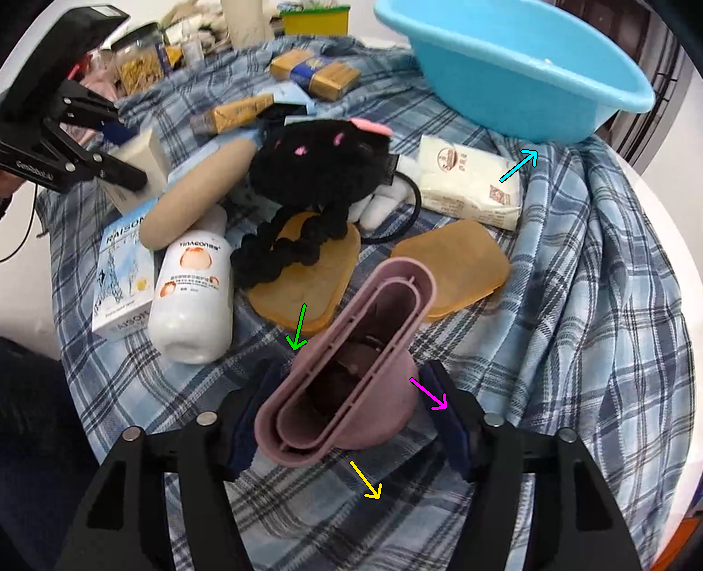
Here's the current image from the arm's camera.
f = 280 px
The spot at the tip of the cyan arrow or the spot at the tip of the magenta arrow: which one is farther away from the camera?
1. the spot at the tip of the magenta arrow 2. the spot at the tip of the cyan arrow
2. the spot at the tip of the cyan arrow
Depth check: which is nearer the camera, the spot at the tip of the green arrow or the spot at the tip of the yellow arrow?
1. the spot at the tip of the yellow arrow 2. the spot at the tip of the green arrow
1. the spot at the tip of the yellow arrow
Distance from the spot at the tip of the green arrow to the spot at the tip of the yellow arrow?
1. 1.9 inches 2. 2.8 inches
2. 2.8 inches
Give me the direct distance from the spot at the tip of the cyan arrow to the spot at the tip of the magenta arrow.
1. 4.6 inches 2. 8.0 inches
2. 8.0 inches
